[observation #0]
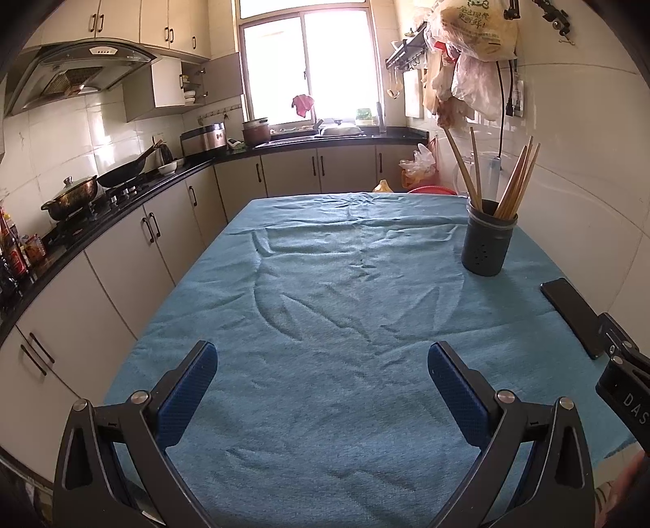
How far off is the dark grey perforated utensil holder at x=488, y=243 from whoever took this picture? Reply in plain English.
Estimated at 30.6 cm.
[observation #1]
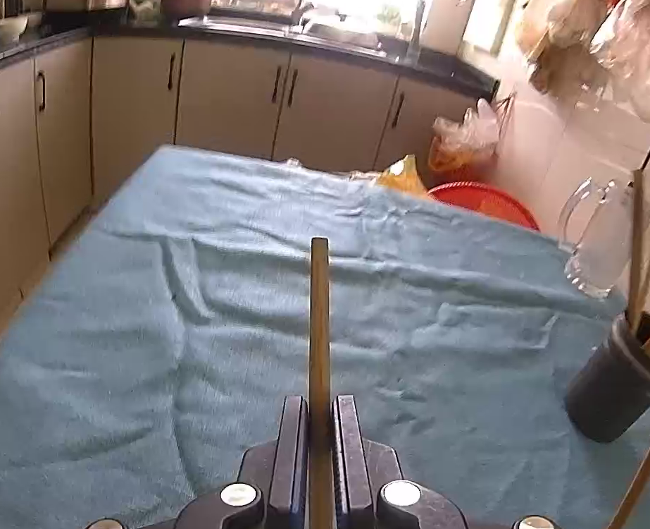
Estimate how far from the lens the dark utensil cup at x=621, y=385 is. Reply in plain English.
It's 28.4 cm away.
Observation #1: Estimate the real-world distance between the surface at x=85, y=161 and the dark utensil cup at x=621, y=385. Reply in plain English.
174.6 cm
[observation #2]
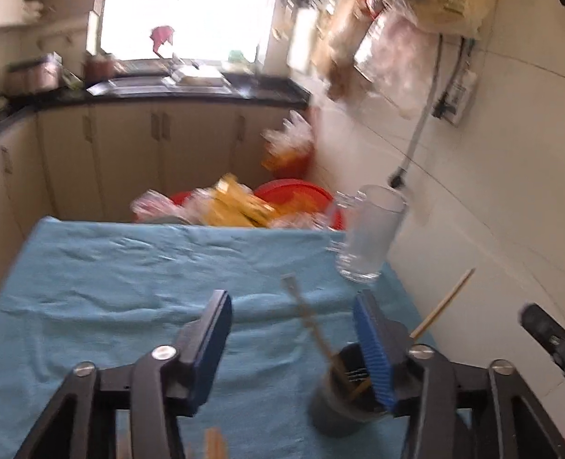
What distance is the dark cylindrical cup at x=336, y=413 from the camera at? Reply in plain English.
About 22.2 cm from the camera.
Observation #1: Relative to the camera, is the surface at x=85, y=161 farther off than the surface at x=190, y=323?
yes
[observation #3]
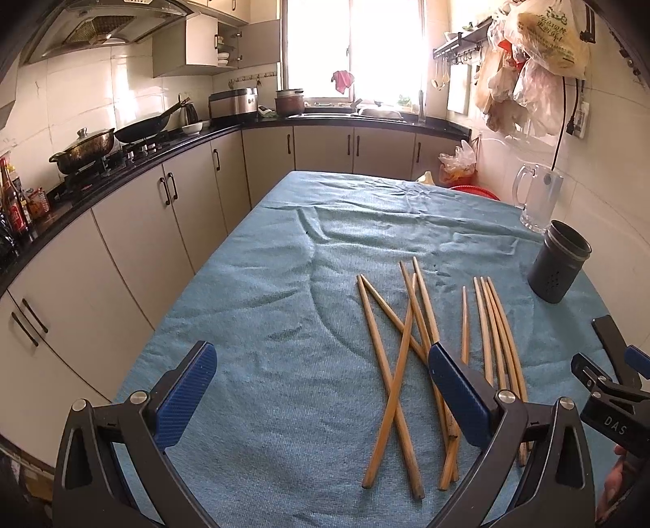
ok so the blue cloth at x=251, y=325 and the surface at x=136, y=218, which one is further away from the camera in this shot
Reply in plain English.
The surface at x=136, y=218, it's more distant.
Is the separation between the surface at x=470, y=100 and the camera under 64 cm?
no
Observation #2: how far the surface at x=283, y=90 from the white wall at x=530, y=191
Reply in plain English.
About 138.6 cm.
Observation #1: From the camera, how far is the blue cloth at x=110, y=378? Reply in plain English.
The blue cloth at x=110, y=378 sits about 26.1 cm away.
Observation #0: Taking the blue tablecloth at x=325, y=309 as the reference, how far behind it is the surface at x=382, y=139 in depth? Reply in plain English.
Around 105.2 cm deeper.
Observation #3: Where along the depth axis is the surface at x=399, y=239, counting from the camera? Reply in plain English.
Depth: 36.5 cm.
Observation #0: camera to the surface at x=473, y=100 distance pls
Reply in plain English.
I'd estimate 56.0 cm.
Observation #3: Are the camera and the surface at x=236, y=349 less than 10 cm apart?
no
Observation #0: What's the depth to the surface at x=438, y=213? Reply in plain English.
It's 53.4 cm away.
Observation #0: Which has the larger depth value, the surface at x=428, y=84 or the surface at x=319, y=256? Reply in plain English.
The surface at x=428, y=84 is further away.
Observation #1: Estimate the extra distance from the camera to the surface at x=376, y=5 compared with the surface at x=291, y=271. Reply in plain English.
129.4 cm more distance.
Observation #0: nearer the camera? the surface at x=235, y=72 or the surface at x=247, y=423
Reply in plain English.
The surface at x=247, y=423, I think.
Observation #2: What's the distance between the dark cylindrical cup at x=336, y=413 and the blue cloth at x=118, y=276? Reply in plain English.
Close to 36.2 cm.
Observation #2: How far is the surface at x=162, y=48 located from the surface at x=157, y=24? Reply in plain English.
That's roughly 15.7 cm.
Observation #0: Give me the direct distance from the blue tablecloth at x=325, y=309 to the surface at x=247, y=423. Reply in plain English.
Close to 16.8 cm.
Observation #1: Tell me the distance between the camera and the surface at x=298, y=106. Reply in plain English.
The surface at x=298, y=106 sits about 142.7 cm away.
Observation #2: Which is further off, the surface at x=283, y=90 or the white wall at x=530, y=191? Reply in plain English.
The surface at x=283, y=90 is further.
